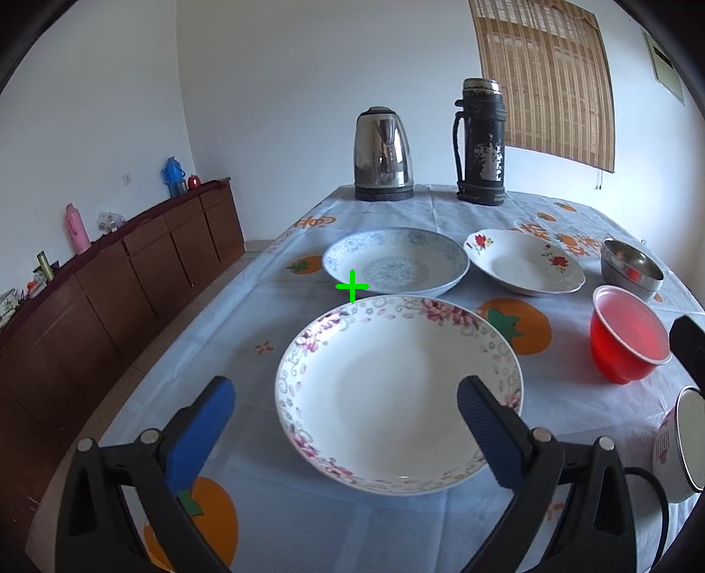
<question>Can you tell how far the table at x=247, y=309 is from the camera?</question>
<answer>30.7 cm.</answer>
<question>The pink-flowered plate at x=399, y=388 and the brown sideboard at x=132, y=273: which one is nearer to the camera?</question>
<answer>The pink-flowered plate.</answer>
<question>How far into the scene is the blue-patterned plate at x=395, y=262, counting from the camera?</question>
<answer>35.3 cm.</answer>
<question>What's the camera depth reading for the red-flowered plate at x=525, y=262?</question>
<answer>33.2 cm.</answer>
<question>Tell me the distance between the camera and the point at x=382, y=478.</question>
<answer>13.1 cm.</answer>
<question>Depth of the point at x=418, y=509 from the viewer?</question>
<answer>12.0 cm.</answer>
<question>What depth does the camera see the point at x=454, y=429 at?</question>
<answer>15.7 cm.</answer>
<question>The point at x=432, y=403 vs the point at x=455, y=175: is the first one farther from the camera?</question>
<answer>No.</answer>
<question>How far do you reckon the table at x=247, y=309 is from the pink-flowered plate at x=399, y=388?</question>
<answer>20.2 cm.</answer>
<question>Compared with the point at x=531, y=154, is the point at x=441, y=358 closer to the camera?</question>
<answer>Yes.</answer>
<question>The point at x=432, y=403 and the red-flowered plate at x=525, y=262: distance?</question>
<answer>28.6 cm.</answer>
